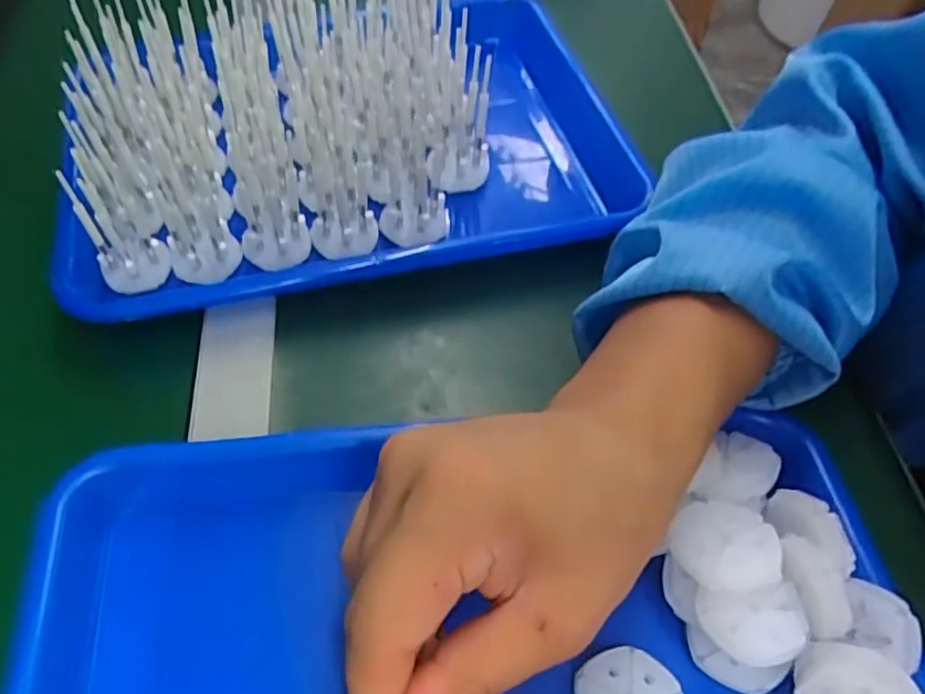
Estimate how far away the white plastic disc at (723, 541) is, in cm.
25.3
